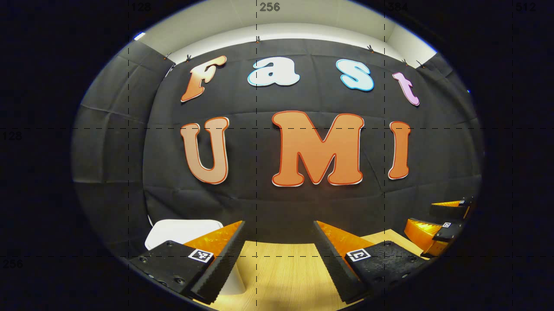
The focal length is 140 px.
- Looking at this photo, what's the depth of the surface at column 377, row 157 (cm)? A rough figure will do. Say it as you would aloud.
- Fifty-three centimetres.
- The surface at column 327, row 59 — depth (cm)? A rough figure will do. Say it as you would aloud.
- Fifty-three centimetres.
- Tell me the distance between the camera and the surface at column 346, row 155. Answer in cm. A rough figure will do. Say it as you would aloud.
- Fifty-four centimetres.
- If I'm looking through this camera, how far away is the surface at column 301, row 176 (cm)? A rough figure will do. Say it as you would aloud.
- Fifty-seven centimetres.
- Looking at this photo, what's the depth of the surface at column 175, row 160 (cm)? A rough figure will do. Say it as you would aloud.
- Sixty-three centimetres.
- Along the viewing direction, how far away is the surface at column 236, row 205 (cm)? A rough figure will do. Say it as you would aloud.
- Sixty-three centimetres.
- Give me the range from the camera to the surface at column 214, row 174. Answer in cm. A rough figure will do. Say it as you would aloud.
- Sixty-two centimetres.
